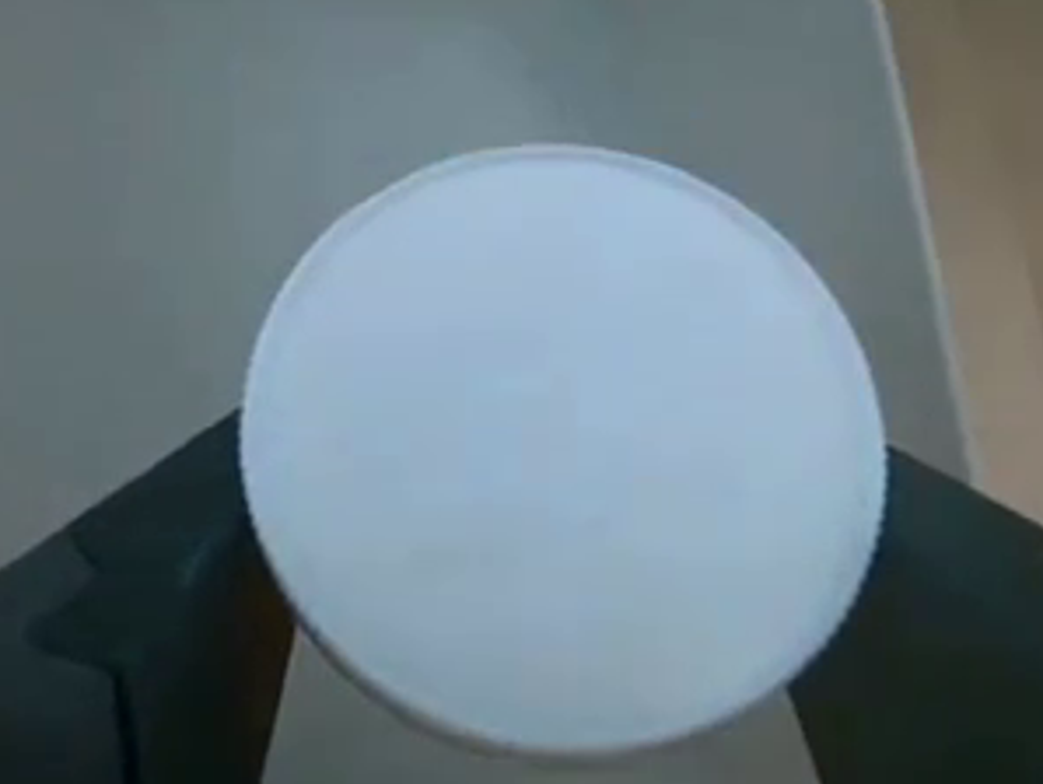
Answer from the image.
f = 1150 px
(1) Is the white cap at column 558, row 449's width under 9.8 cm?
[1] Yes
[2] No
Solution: [1] Yes
